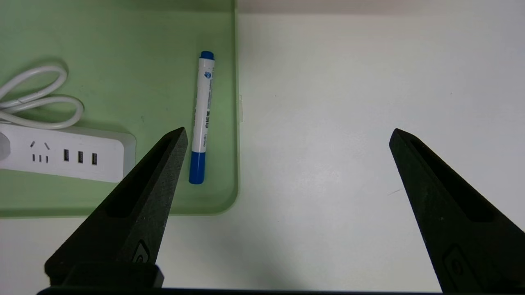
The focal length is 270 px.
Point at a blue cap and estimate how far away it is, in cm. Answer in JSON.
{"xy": [197, 168], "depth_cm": 30.0}
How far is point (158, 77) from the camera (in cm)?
28.8
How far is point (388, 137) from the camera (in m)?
0.320
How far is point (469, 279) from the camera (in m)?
0.067
